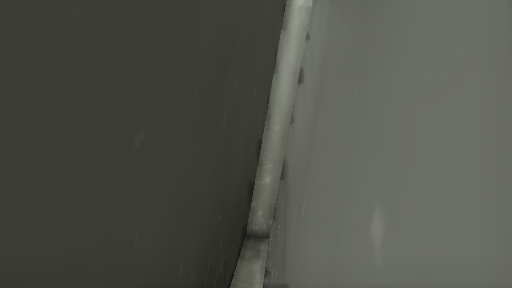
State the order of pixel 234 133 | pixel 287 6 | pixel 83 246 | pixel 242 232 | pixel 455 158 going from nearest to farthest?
pixel 455 158
pixel 83 246
pixel 234 133
pixel 242 232
pixel 287 6

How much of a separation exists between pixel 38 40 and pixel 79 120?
3.5cm

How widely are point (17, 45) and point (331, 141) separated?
0.547 feet

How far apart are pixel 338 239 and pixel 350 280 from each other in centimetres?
3.1

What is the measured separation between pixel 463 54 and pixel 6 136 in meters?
0.108

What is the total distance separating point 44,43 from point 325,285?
13.7 centimetres

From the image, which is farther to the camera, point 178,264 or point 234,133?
point 234,133

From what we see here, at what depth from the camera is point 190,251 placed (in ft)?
1.286

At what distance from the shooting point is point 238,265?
1.322 metres

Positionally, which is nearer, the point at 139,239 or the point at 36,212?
the point at 36,212

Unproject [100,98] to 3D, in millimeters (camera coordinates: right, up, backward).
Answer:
(-59, 17, -145)

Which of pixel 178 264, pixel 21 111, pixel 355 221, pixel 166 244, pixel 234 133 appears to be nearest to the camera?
pixel 21 111

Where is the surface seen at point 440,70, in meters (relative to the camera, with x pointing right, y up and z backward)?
(0.038, 0.015, -0.079)

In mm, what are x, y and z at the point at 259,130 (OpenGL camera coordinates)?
(11, 44, -1240)

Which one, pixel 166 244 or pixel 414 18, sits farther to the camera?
pixel 166 244

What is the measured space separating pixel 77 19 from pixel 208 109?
23.3 centimetres

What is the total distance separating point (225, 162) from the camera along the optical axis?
1.774 feet

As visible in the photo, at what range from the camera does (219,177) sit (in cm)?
50.7

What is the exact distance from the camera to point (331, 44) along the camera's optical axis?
33.7cm

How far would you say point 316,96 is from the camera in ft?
1.320

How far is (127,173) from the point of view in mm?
185

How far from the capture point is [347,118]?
0.599 ft

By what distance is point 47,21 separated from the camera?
107mm
